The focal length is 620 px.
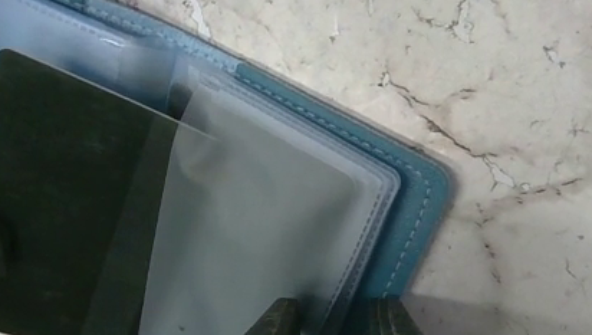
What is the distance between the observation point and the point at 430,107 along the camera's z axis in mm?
133

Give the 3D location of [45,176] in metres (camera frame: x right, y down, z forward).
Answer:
(-0.061, 0.003, 0.161)

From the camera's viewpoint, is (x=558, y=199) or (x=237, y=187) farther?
(x=237, y=187)

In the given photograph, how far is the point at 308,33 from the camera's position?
14.3 cm

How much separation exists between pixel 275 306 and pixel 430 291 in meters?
0.04

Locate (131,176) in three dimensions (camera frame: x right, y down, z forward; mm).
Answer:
(-40, 3, 160)

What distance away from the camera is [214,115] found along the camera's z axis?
152 millimetres

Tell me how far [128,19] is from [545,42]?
0.326 feet

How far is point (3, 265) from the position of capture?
0.17 m

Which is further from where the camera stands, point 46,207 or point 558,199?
point 46,207

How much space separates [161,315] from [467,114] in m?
0.10

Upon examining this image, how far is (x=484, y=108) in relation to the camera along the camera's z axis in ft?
0.42

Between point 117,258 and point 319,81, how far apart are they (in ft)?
0.24

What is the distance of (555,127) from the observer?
121 millimetres

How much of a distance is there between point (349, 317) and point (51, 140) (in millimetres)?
83

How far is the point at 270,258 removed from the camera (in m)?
0.15

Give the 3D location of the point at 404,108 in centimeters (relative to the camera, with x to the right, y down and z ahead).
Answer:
(2.4, -1.3, 13.6)

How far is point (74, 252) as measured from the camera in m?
0.17

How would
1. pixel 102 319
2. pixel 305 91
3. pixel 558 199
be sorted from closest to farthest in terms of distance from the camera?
1. pixel 558 199
2. pixel 305 91
3. pixel 102 319

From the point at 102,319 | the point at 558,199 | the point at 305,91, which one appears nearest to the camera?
the point at 558,199

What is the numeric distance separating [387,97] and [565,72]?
0.04 metres

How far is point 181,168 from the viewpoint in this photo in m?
0.16

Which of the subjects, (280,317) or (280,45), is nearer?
(280,317)
